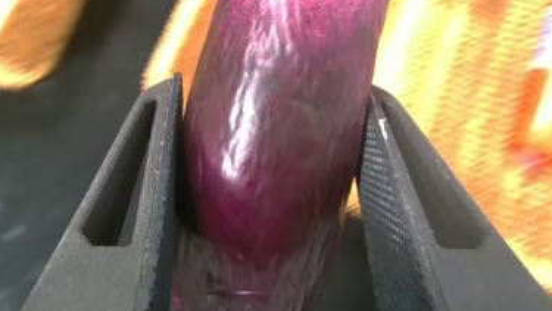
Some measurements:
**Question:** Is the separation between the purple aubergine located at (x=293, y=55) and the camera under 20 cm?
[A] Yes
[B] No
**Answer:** [A]

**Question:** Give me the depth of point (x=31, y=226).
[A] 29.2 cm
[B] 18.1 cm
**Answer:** [A]

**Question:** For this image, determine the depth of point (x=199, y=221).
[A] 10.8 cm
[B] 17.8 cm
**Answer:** [A]

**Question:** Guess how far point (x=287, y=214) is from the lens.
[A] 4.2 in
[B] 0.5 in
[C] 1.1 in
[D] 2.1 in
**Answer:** [A]

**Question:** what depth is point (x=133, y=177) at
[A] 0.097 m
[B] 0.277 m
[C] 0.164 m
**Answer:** [A]

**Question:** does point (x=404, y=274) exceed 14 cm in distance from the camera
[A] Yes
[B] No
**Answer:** [B]

